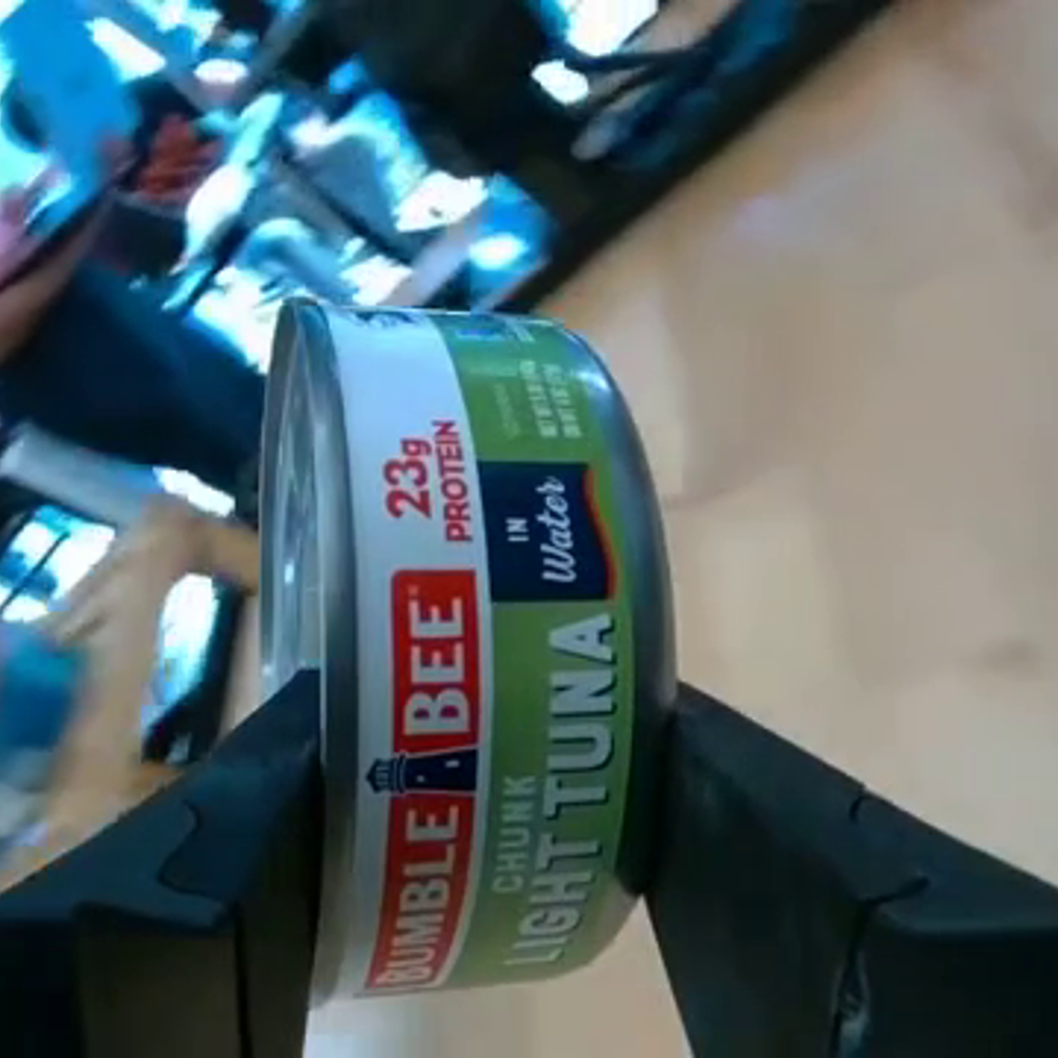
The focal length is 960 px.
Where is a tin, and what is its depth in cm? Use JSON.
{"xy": [471, 677], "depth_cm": 8.3}
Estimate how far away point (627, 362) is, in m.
0.453
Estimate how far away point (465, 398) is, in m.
0.092
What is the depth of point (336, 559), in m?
0.083
